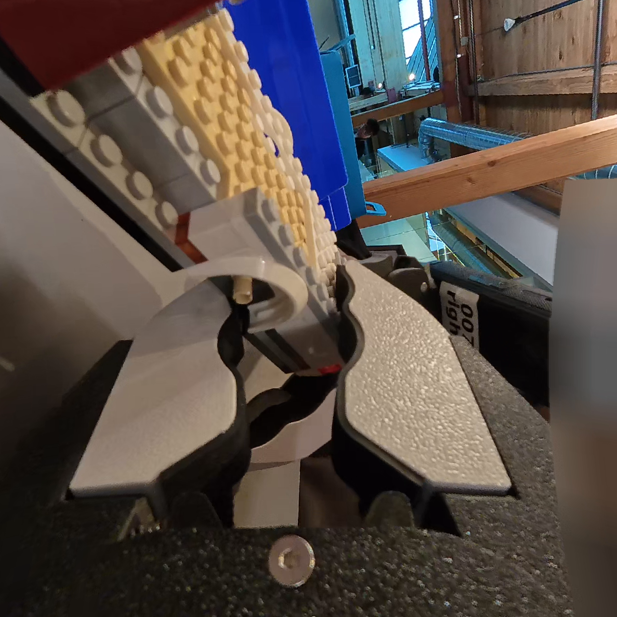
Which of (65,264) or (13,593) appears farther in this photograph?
(65,264)

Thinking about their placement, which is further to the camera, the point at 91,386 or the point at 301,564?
the point at 91,386

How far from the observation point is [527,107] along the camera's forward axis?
4.373m

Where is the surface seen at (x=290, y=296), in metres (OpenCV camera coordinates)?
(-0.005, -0.003, 0.092)

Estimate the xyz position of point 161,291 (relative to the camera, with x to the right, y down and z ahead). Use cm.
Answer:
(-6.9, -0.9, 17.6)

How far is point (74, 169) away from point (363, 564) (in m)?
0.073

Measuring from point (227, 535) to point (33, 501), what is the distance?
0.032m

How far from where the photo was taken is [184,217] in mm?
78

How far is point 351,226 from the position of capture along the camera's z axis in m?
1.074

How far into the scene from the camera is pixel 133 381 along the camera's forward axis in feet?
0.264

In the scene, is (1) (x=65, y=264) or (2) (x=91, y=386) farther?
(1) (x=65, y=264)

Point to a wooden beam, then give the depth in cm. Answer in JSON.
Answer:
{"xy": [554, 152], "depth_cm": 168.7}

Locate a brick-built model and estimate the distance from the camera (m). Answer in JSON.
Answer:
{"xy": [231, 97], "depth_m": 0.087}

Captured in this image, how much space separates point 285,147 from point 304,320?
5.7 centimetres

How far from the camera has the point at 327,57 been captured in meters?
0.847

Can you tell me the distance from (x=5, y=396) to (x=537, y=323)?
0.592 feet

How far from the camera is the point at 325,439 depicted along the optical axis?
0.629 feet

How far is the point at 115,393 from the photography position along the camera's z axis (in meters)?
0.078

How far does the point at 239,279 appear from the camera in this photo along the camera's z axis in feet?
0.299
